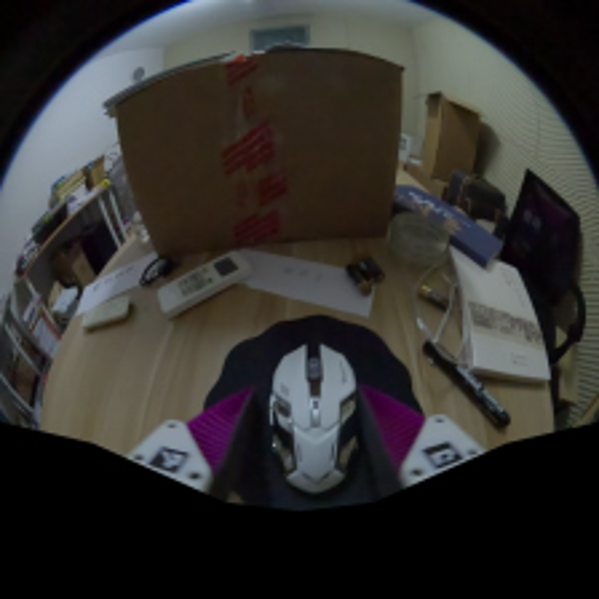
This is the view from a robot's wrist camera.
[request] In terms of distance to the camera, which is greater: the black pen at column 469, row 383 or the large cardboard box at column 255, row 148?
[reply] the large cardboard box
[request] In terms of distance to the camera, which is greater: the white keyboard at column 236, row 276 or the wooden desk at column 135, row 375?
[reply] the white keyboard
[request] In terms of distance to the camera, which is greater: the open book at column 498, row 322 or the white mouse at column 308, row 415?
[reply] the open book
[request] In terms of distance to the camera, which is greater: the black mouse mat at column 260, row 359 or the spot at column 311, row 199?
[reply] the spot at column 311, row 199
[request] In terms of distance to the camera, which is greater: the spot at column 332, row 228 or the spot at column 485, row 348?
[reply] the spot at column 332, row 228
